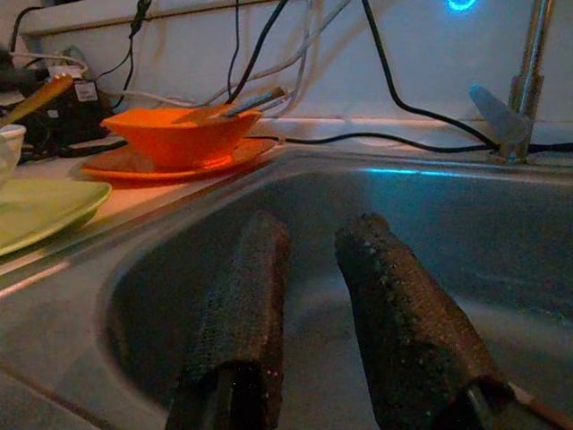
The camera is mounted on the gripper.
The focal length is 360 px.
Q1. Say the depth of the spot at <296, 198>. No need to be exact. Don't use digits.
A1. Forty centimetres.

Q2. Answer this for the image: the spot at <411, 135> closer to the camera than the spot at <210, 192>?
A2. No.

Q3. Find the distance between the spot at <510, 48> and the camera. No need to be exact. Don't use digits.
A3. Thirty-eight centimetres.

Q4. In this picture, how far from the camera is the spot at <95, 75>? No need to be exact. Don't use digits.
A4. Sixty-nine centimetres.

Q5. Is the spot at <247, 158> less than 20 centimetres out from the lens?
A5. No.

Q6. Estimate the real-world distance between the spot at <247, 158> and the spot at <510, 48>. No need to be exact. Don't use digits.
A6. Thirty centimetres.

